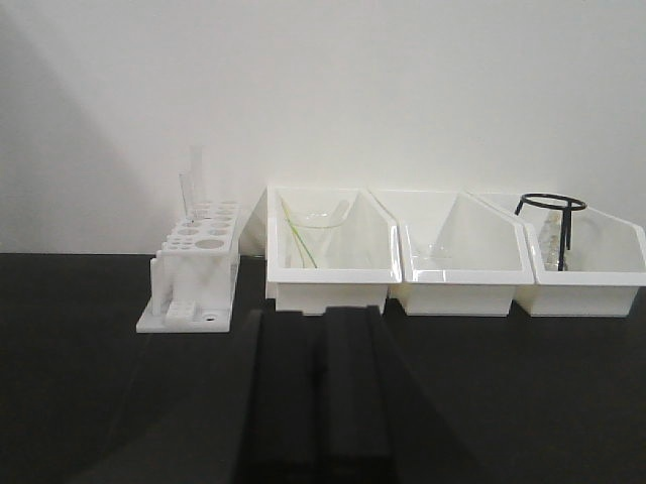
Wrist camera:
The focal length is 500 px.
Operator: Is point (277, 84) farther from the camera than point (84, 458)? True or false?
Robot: True
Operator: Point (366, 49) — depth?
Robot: Maybe 71.0 cm.
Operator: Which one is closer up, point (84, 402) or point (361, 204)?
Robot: Going with point (84, 402).
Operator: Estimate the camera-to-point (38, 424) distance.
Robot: It's roughly 39.1 cm from the lens.
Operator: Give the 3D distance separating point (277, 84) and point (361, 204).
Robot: I get 21.2 cm.
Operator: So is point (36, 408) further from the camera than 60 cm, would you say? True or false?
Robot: False
